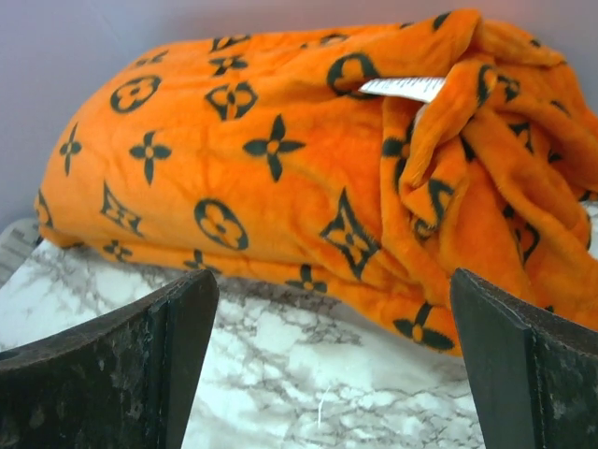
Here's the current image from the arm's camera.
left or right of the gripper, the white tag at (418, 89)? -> Right.
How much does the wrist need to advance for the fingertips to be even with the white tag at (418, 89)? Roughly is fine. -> 175 millimetres.
